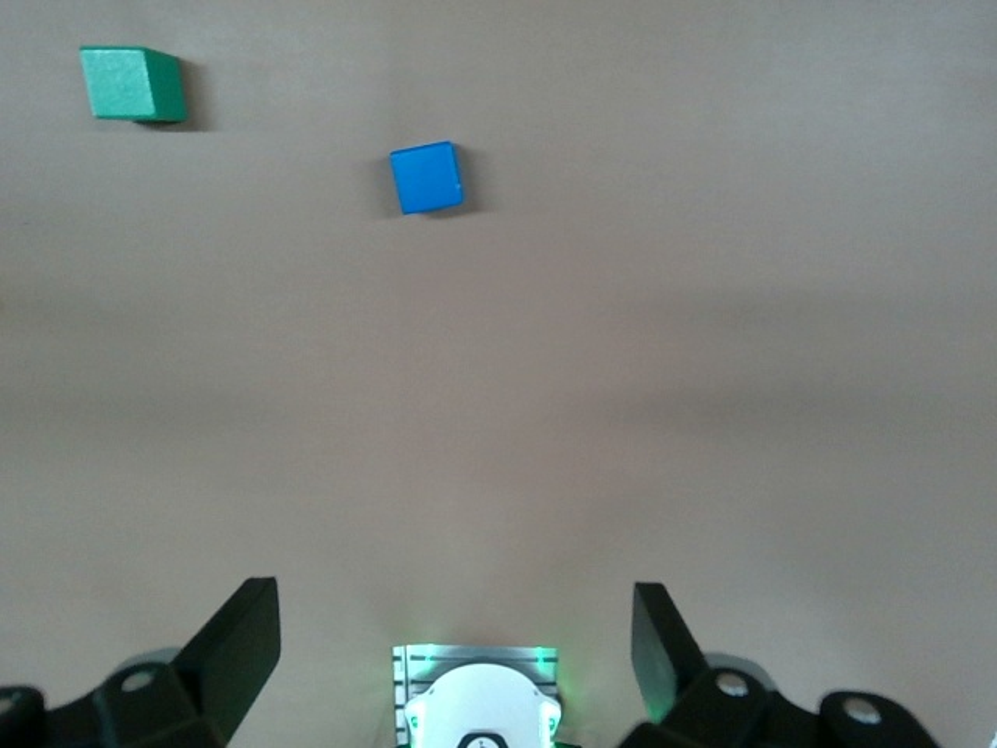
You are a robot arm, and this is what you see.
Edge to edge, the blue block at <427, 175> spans 5.1 centimeters.
